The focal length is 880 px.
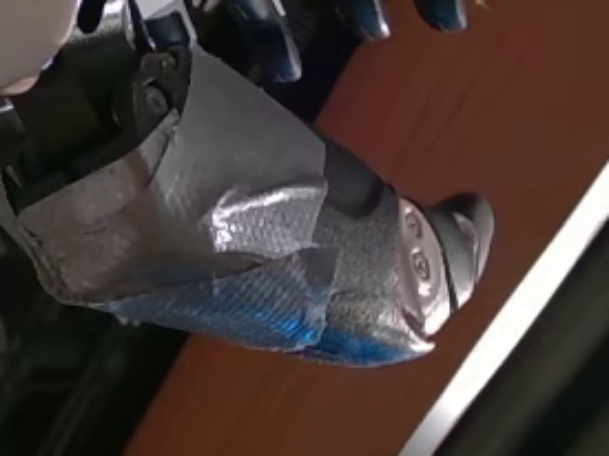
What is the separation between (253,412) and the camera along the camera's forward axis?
79.4 centimetres

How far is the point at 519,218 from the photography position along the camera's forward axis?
0.627 metres

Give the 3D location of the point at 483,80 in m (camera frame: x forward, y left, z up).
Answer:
(0.661, -0.136, 0.112)

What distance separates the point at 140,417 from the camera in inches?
35.65

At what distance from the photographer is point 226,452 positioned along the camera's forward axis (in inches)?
31.94

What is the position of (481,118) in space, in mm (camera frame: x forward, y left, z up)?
(659, -133, 83)

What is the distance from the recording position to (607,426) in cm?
281.4

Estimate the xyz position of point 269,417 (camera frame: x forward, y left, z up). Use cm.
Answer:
(77.9, 3.2, -16.7)

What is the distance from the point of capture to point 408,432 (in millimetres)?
671

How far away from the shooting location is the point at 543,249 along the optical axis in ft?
1.996

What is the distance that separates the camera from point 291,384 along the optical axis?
2.507ft

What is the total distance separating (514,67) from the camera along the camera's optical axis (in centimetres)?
64.3
